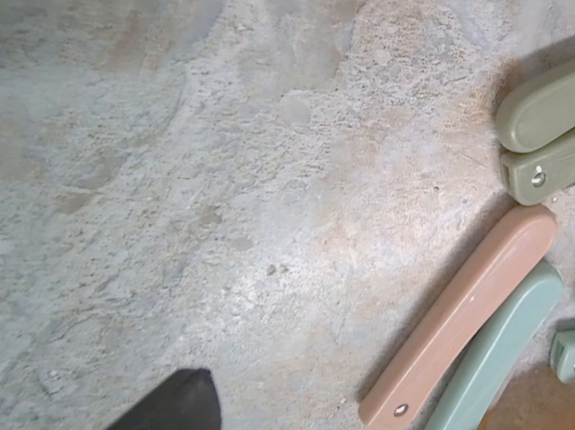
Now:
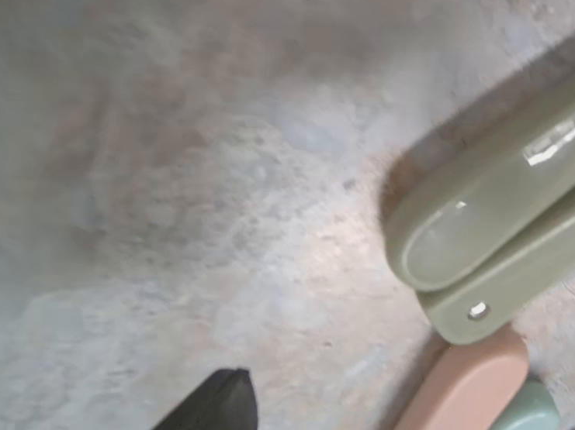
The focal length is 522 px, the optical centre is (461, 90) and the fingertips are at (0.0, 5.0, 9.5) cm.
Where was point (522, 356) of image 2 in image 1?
[552, 229]
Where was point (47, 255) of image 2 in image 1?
[312, 62]
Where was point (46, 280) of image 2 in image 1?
[304, 80]
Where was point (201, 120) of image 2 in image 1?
[424, 3]
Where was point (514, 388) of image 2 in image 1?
[536, 260]
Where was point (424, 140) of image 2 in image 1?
[529, 57]
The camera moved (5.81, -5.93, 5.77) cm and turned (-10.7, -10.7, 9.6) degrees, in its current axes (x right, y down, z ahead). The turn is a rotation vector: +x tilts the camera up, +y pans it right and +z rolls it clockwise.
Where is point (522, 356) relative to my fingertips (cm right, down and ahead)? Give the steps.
In image 1: (552, 229)
Lens distortion: small
Corrected for the turn = (552, 229) rotated by (10.7, 10.7, -9.6) degrees = (667, 108)
Shift in y = 108 - 356 = -248 px
Pixels from centre = 108 - 90 = 18 px
Depth = (focal length · move down - pixels from centre · move ahead) / shift = (522 · (-5.93) - 18 · 5.77) / (-248) = (-3095.46 - 103.86) / (-248) = -3199.32 / (-248) = 12.9 cm
Right of the camera ≈ 1.5 cm
Down from the camera ≈ 6.1 cm
Offset = (right, down, depth) - fingertips = (1.5, 6.1, 12.9) - (0.0, 5.0, 9.5) = (1.5, 1.1, 3.4) cm
Between the fingers? no
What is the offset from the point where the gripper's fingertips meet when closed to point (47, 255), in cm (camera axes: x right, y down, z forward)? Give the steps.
In image 1: (312, 62)
Lens distortion: small
Corrected for the turn = (312, 62) rotated by (10.7, 10.7, -9.6) degrees = (400, -18)
Shift in x = 400 - 47 = 353 px
Pixels from centre = 400 - 461 = -61 px
Depth = (focal length · move right - pixels from centre · move ahead) / shift = (522 · 5.81 - (-61) · 5.77) / 353 = (3032.82 - (-351.97)) / 353 = 3384.79 / 353 = 9.6 cm
Right of the camera ≈ -7.6 cm
Down from the camera ≈ 2.8 cm
Offset = (right, down, depth) - fingertips = (-7.6, 2.8, 9.6) - (0.0, 5.0, 9.5) = (-7.6, -2.2, 0.1) cm
Between the fingers? no
